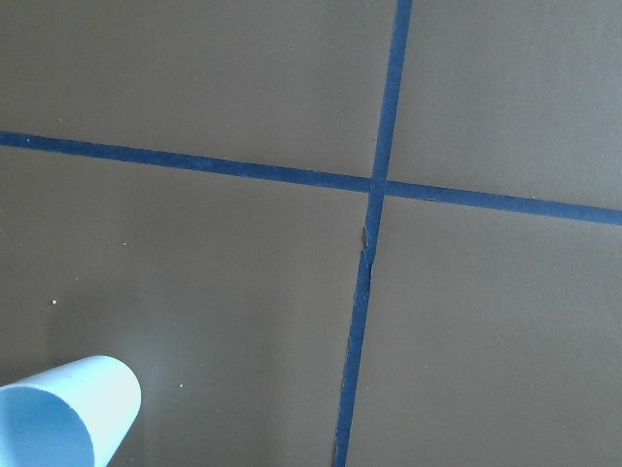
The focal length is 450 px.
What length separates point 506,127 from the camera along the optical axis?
0.302 metres

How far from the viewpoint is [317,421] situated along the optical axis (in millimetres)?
316

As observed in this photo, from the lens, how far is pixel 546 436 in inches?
12.24

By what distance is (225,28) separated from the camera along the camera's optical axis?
30.5cm

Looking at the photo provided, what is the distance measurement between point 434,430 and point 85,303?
0.262 meters

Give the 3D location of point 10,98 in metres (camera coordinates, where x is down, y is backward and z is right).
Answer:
(-0.093, -0.313, -0.211)

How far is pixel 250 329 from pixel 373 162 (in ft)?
0.471

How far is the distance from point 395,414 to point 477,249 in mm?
128

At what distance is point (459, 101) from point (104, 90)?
243mm

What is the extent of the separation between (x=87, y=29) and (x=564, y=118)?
0.329 meters

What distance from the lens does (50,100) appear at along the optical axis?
0.312 metres

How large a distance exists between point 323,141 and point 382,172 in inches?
1.80

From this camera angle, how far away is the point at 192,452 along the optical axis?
0.320m

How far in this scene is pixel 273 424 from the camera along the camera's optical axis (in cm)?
31.7

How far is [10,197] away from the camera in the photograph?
316 millimetres

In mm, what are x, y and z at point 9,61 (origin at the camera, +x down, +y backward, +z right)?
(-119, -311, -211)

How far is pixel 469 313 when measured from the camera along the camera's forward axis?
30.9cm

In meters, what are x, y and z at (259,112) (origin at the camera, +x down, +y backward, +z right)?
(-0.082, -0.307, -0.036)

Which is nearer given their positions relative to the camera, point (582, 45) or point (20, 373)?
point (582, 45)
